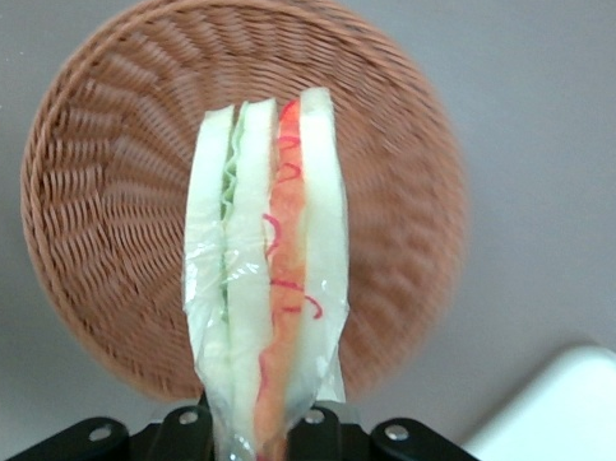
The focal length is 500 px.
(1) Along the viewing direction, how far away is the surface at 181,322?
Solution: Its depth is about 14.9 in.
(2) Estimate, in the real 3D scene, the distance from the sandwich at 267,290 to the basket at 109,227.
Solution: Roughly 10.7 in in a straight line.
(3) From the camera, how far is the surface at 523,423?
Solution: Close to 15.7 in.
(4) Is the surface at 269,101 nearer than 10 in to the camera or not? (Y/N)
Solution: Y
